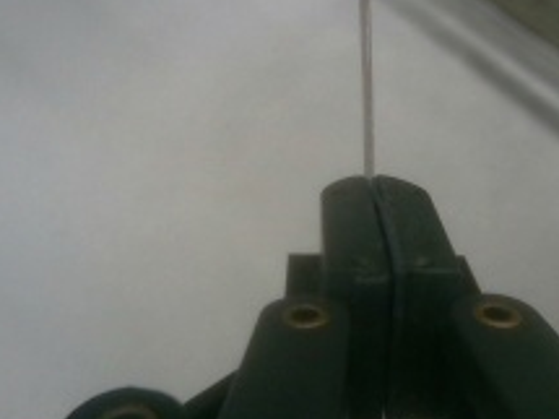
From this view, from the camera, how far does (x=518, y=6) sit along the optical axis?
0.593ft

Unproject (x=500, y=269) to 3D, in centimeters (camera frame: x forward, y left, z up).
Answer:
(16.7, -6.7, -1.8)

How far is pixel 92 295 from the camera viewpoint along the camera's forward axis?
0.612 ft

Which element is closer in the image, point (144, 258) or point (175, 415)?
point (175, 415)

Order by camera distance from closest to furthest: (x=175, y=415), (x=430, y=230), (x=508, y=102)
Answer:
(x=175, y=415) < (x=430, y=230) < (x=508, y=102)

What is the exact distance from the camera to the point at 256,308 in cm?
17.6

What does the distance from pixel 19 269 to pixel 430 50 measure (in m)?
0.16

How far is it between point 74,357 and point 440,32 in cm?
16.2

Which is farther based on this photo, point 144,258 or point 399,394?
point 144,258

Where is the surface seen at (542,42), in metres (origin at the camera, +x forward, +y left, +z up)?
(0.186, -0.090, 0.057)

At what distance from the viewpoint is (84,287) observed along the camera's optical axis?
188 millimetres

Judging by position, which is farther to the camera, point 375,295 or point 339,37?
point 339,37

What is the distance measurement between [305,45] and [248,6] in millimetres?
29

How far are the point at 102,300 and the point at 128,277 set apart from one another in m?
0.01

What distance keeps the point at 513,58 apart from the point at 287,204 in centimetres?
9.2

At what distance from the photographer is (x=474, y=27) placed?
193 mm

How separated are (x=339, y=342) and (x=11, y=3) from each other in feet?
0.73

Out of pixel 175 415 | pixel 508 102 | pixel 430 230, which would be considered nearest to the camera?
pixel 175 415

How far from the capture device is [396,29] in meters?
0.20

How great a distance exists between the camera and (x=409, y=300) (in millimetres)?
76

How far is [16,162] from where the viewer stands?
0.677 ft

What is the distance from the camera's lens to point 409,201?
0.09 m

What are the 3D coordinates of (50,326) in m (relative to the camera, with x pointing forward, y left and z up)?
(0.186, 0.072, -0.037)
